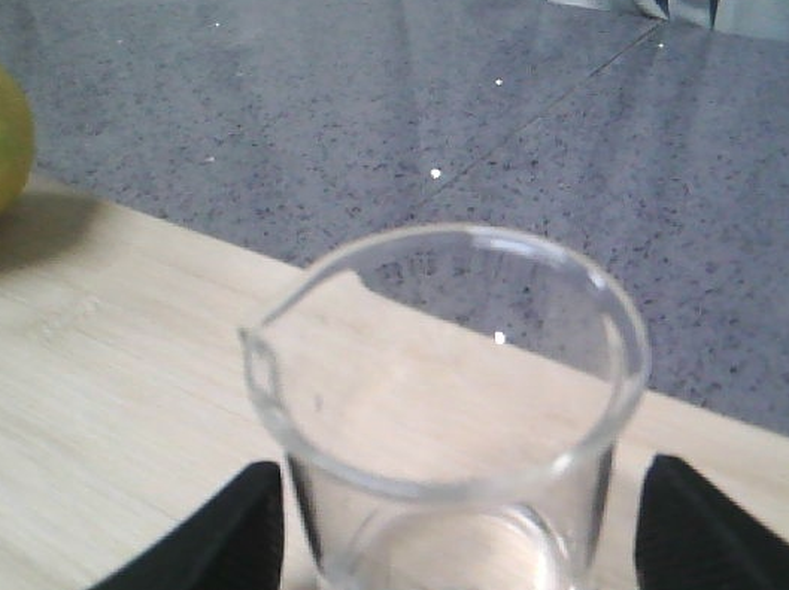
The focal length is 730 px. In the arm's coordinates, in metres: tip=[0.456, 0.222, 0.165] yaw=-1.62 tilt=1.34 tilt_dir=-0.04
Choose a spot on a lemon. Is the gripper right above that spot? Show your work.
Lemon: pixel (11, 118)
Spot straight below the gripper: (479, 585)
Error right in the picture ≈ -0.122 m
Error up in the picture ≈ 0.115 m
Picture right, in the arm's axes = (cos(yaw), sin(yaw)) = (cos(-1.62), sin(-1.62)) = (-0.049, -0.999)
Picture up, in the arm's axes = (-sin(yaw), cos(yaw)) = (0.999, -0.049)
Move = error right × picture right + error up × picture up = -0.122 × (-0.049, -0.999) + 0.115 × (0.999, -0.049) = (0.121, 0.116) m
New position = tip + move = (0.456, 0.222) + (0.121, 0.116) = (0.577, 0.338) m
Length of the move = √(0.121² + 0.116²) = 0.168 m
Lined up (within 0.02 m)? 0.168 ≥ 0.02, so no
